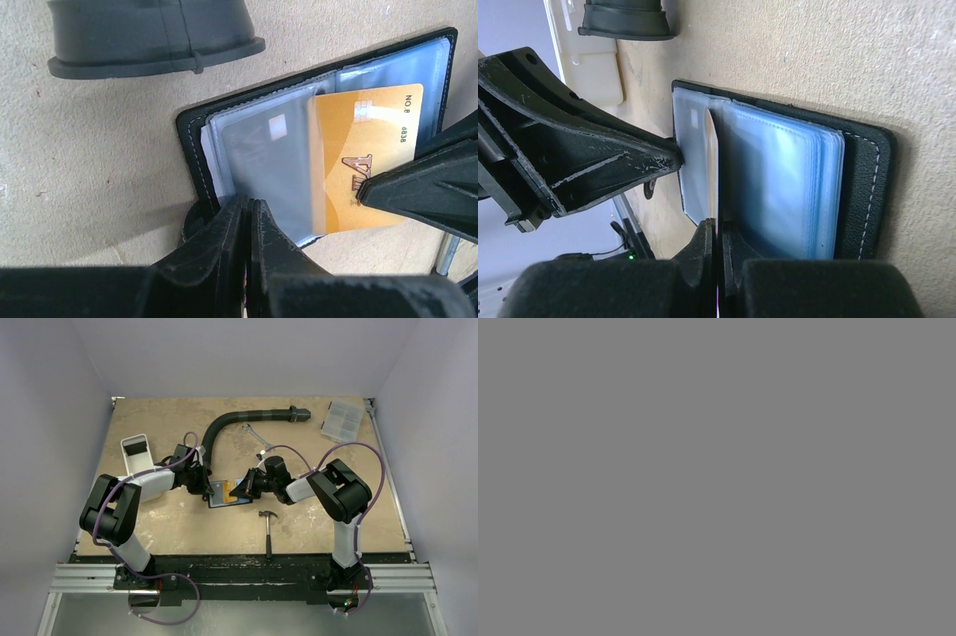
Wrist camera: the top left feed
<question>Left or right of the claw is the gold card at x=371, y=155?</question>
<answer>Right.</answer>
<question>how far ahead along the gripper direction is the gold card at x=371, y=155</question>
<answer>27 millimeters.</answer>
